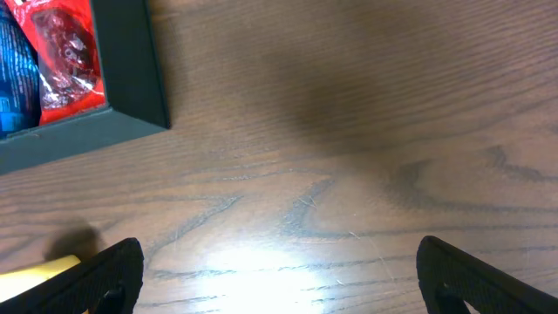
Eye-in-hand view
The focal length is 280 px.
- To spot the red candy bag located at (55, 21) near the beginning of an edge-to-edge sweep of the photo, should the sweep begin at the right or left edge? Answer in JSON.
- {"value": "left"}
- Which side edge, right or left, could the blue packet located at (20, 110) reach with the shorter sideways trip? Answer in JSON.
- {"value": "left"}
